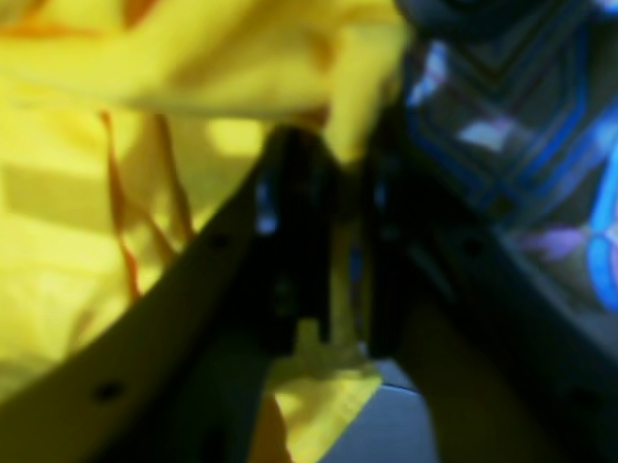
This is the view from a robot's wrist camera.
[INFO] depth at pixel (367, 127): 10.1 centimetres
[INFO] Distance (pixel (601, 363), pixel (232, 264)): 4.8 centimetres
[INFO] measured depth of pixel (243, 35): 9.4 centimetres
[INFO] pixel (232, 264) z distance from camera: 8.0 centimetres
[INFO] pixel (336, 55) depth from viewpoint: 9.7 centimetres
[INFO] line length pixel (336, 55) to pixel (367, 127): 1.4 centimetres
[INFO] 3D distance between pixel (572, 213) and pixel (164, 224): 8.7 centimetres
